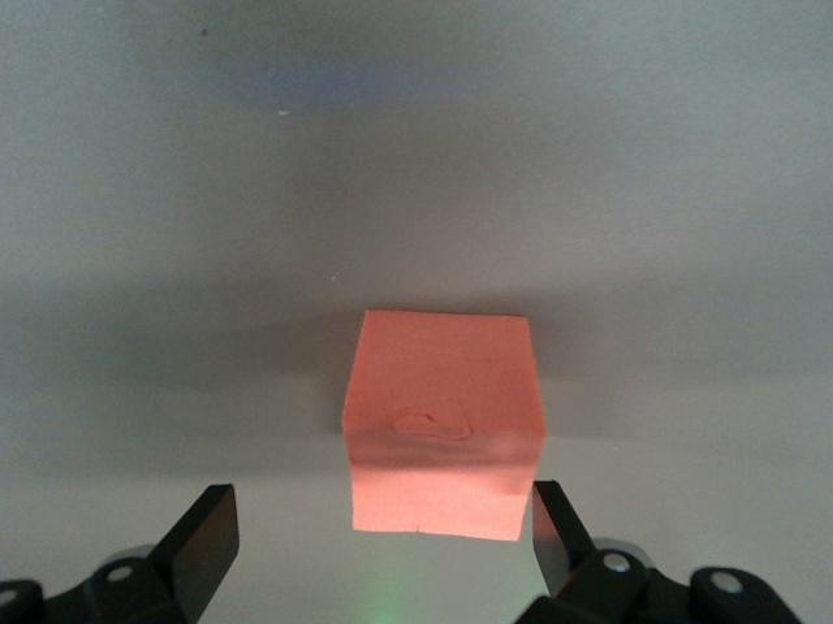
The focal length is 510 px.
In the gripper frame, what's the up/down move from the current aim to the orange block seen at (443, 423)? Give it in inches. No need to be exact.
up by 1
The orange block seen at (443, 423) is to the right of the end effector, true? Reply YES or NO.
YES.
